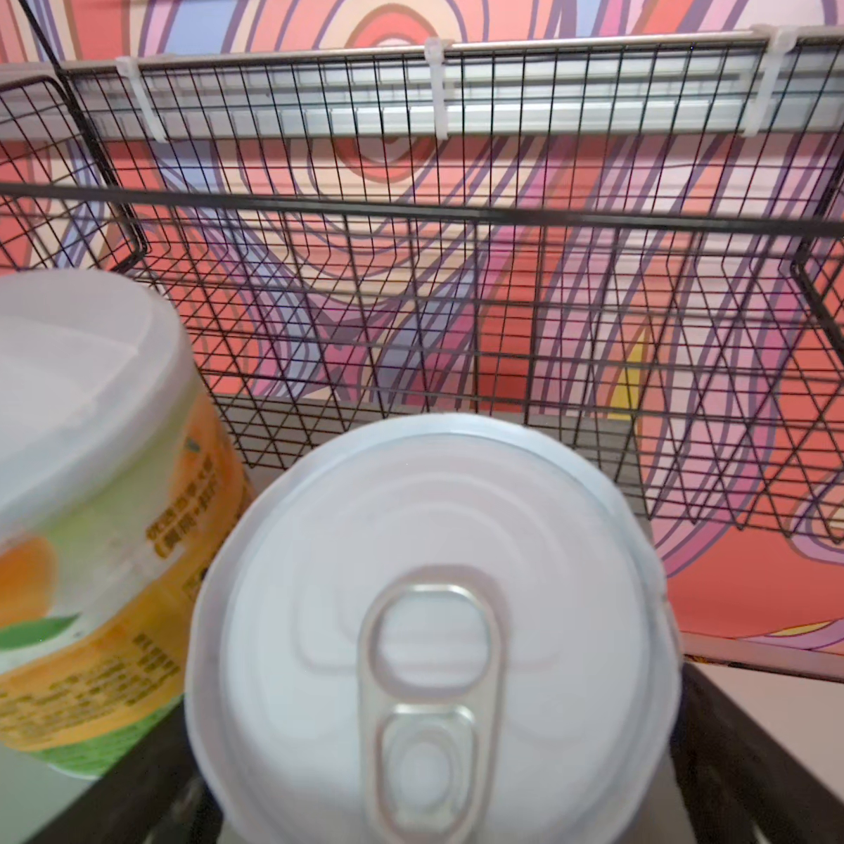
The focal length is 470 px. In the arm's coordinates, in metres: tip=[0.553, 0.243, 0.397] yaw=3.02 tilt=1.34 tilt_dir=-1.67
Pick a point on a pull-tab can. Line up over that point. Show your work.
Pull-tab can: at (432, 621)
Spot straight below the gripper: (439, 690)
Offset right in the picture ≈ 0.000 m
Offset up in the picture ≈ -0.002 m
Picture right, in the arm's axes = (cos(yaw), sin(yaw)) = (cos(3.02), sin(3.02)) = (-0.993, 0.121)
Picture up, in the arm's axes = (-sin(yaw), cos(yaw)) = (-0.121, -0.993)
Move = offset right * picture right + offset up * picture up = 0.000 * (-0.993, 0.121) + (-0.002) * (-0.121, -0.993) = (0.000, 0.002) m
Goal = tip + move = (0.553, 0.243) + (0.000, 0.002) = (0.553, 0.245) m
Length of the move = sqrt(0.000^2 + 0.002^2) = 0.002 m
Already lined up (within 0.02 m)? 0.002 < 0.02, so yes
